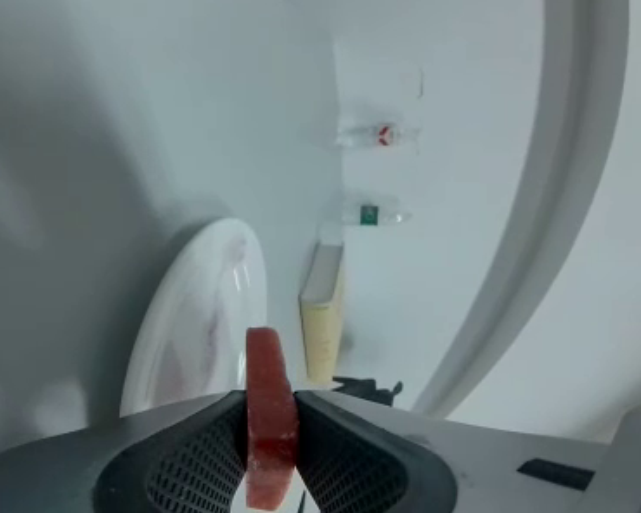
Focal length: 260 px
1. Depth reading at the spot at (38, 420) in cm? Format: JSON
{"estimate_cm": 3.8}
2. depth from camera for the plate at (196, 316)
[cm] Format: JSON
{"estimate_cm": 11.3}
3. 20 cm: is the meat at (271, 413) farther than that from the camera? Format: JSON
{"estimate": false}
4. Find the distance between the spot at (113, 411) and the camera. [cm] Format: JSON
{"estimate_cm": 6.6}
